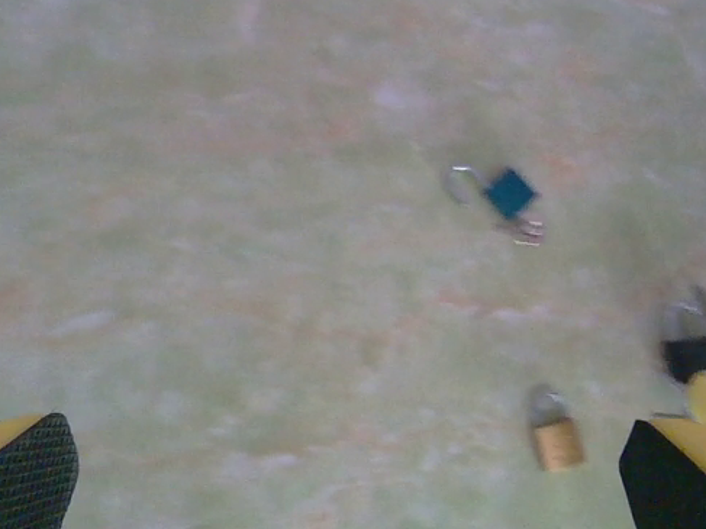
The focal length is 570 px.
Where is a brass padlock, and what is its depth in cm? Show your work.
Pixel: (557, 442)
Endpoints: (540, 384), (565, 469)
Apparent size = sqrt((565 - 540)^2 + (469 - 384)^2) = 89 px
Physical size ≈ 4.8 cm
Distance = focal length * physical size / apparent size = 570 * 4.8 / 89 = 30.7 cm
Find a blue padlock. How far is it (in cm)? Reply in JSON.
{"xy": [509, 193], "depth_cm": 34.4}
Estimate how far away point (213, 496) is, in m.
0.29
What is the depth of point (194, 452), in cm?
29.1
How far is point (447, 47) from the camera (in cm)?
37.0
